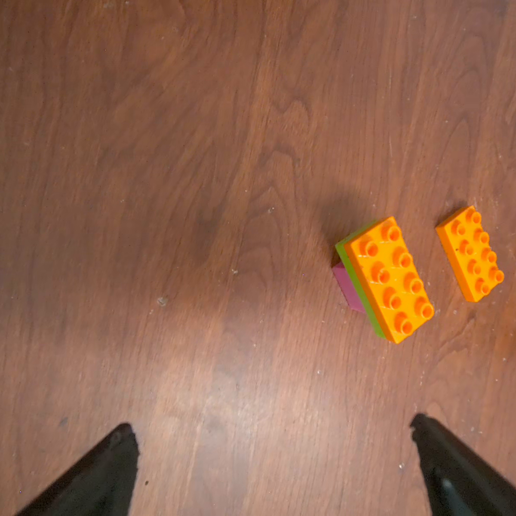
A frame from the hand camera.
Input: Please tell me how long the loose orange brick is.
[a] 52.5 cm
[b] 12.9 cm
[c] 26.1 cm
[d] 6.4 cm
Output: d
Input: Which is farther out, the half-built carrot or the loose orange brick?
[a] the half-built carrot
[b] the loose orange brick
Output: b
Input: How far is the loose orange brick at x=469, y=254 located from the half-built carrot at x=388, y=276?
[a] 13.9 cm
[b] 6.8 cm
[c] 9.7 cm
Output: c
